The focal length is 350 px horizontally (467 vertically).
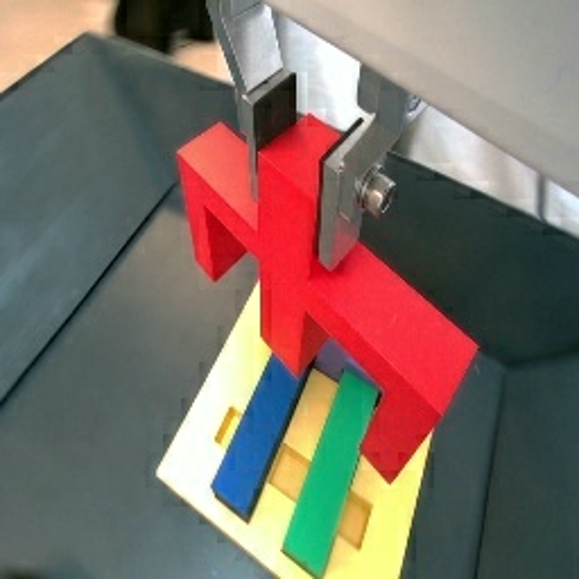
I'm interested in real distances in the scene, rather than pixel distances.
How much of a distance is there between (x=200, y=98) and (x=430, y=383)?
45.6 centimetres

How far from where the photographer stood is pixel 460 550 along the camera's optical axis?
356 millimetres

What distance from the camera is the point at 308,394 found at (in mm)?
375

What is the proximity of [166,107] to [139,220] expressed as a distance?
13.5 centimetres

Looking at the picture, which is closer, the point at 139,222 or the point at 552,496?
the point at 552,496

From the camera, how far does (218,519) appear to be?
12.75 inches

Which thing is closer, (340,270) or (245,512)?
(340,270)

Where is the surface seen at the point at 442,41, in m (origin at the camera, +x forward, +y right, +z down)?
(0.065, 0.030, -0.035)

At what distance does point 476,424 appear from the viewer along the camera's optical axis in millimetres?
412

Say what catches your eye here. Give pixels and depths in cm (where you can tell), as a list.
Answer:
- blue block (263, 433): 33.1 cm
- board (229, 433)
- green block (329, 469): 31.5 cm

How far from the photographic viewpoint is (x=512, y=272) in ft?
1.25

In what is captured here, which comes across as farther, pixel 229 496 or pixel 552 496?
pixel 552 496

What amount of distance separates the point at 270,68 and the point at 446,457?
0.39 meters

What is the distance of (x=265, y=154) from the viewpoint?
0.14 meters

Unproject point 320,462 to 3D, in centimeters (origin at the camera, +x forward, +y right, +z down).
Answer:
(31.8, 3.3, 11.8)

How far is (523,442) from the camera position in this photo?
37.6 centimetres

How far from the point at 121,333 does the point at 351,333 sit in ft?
1.35

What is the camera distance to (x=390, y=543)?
31.3cm
